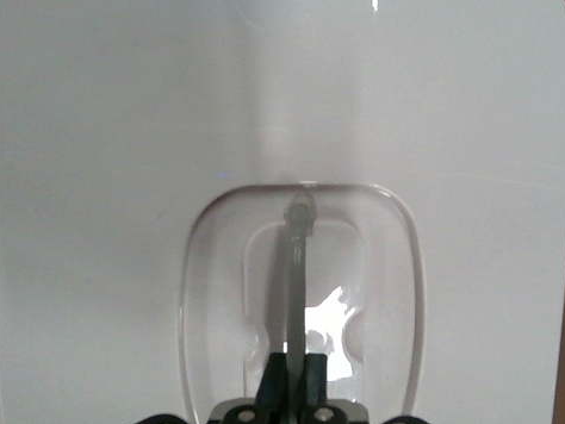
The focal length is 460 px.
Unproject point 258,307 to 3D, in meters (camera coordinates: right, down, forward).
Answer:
(-0.010, 0.040, 0.191)

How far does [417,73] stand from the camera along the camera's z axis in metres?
0.173

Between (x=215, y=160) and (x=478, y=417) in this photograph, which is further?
(x=478, y=417)

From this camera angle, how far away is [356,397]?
198mm

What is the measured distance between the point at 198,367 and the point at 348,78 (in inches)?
5.08

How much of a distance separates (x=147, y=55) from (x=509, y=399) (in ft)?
0.677

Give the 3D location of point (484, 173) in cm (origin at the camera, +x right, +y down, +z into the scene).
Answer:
(8.2, -1.6, 18.1)

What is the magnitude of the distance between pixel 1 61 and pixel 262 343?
14.0cm

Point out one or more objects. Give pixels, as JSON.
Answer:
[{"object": "clear handle", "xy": [296, 278]}]

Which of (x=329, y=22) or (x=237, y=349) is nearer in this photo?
(x=329, y=22)

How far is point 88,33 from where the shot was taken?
6.55 inches

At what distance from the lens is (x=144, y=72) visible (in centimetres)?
16.9

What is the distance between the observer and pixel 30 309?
0.591ft

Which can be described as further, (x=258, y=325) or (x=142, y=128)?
(x=258, y=325)

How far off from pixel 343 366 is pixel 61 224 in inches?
4.93

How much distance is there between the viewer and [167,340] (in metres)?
0.185

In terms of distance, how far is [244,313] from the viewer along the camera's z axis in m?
0.191

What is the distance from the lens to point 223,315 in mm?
190
